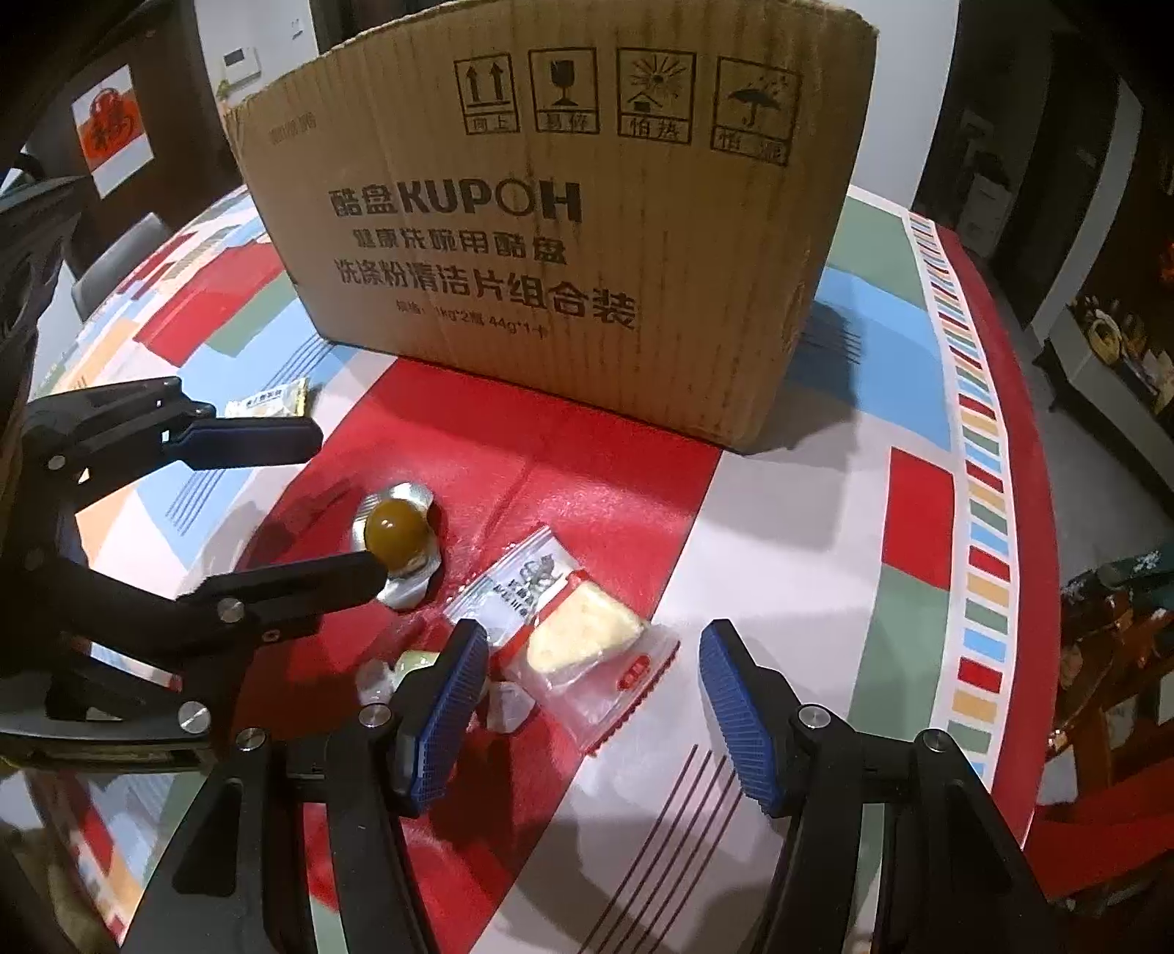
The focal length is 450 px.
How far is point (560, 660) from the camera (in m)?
0.12
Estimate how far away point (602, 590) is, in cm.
13.2
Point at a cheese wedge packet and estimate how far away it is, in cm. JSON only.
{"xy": [560, 634], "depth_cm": 12.5}
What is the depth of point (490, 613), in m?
0.13
